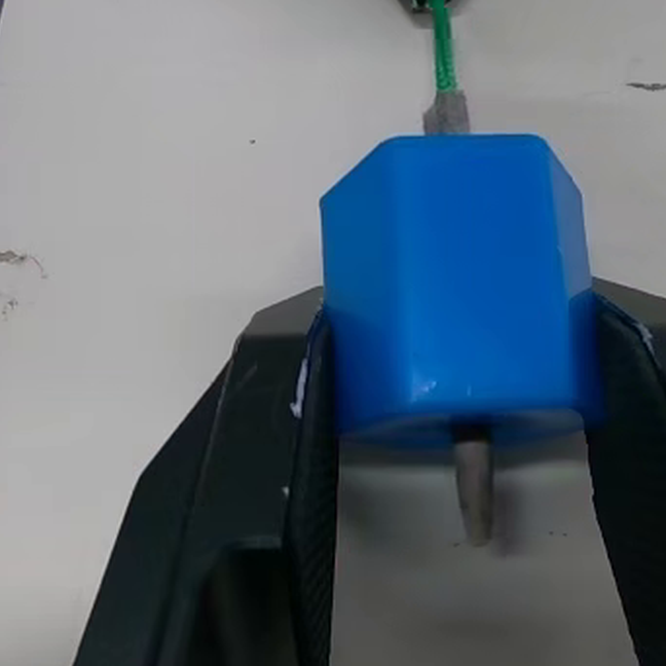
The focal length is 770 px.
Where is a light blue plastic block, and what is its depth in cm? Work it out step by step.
Location: (452, 236)
Edges: (449, 136), (465, 420)
Size in the image = sqrt((465 - 449)^2 + (420 - 136)^2) = 284 px
Actual size: about 3.0 cm
Distance = focal length * actual size / size in the image = 770 * 3.0 / 284 = 8.1 cm
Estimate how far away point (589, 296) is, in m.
0.085
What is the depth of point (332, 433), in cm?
8.2
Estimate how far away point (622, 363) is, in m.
0.077
